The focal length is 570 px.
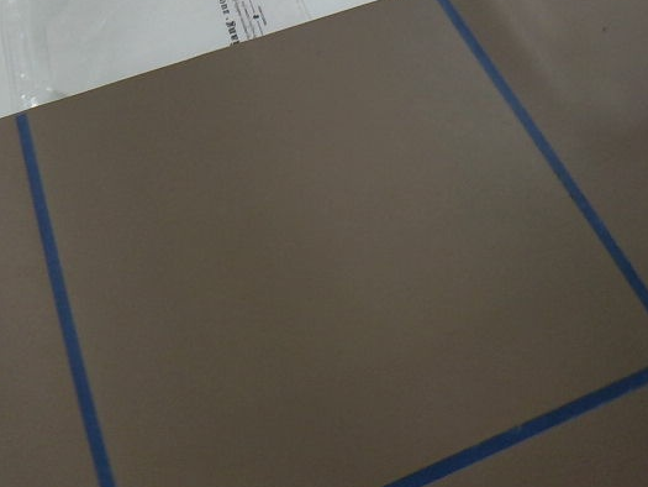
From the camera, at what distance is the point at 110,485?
38.5 cm

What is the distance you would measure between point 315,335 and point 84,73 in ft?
1.430

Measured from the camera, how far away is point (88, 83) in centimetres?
64.2

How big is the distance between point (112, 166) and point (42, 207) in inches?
2.51

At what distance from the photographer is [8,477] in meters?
0.389

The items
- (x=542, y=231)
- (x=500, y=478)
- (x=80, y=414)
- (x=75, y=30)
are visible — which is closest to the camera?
(x=500, y=478)

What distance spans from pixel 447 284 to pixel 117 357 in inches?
9.70

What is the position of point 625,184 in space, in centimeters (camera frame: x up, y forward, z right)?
(4.7, 45.5, 24.2)

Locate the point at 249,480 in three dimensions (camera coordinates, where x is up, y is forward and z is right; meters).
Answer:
(-0.156, 0.382, -0.049)

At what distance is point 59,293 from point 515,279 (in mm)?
343

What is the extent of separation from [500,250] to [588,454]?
152 millimetres

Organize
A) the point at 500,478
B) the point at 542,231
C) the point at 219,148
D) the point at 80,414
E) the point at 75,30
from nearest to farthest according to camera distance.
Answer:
the point at 500,478 < the point at 80,414 < the point at 542,231 < the point at 219,148 < the point at 75,30

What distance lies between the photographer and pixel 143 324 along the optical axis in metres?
0.427

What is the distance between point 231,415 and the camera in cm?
39.9

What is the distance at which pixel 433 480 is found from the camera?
0.377 metres

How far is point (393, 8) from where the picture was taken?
1.770 ft

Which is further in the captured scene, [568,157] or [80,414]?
[568,157]

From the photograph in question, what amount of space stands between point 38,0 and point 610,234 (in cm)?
68.8

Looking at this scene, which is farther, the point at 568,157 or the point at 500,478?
the point at 568,157

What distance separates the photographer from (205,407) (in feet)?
1.319

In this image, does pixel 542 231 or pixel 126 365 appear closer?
pixel 126 365

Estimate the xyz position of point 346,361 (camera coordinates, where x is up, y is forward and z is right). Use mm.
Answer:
(-84, 410, 16)

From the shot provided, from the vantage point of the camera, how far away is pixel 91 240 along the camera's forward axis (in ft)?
1.495
